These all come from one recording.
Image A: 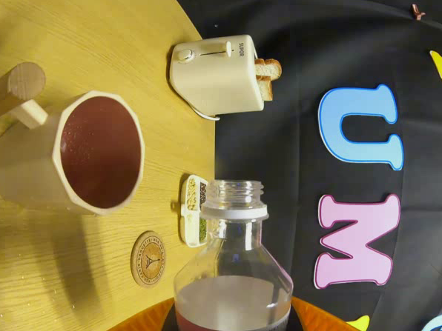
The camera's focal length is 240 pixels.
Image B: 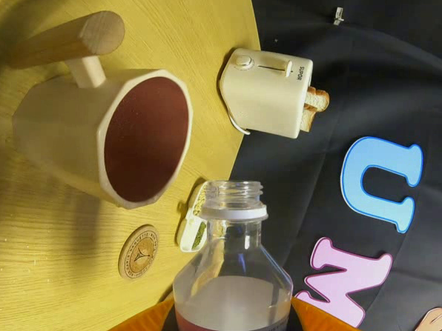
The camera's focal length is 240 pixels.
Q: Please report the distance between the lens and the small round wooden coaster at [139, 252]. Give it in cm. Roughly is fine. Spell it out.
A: Twenty-eight centimetres
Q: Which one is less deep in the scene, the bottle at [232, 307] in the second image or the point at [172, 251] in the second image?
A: The bottle at [232, 307] in the second image
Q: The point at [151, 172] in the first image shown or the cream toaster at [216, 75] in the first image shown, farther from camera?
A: The cream toaster at [216, 75] in the first image shown
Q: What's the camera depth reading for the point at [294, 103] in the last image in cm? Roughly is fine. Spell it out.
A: Forty-one centimetres
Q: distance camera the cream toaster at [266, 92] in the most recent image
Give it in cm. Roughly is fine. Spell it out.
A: Forty-two centimetres
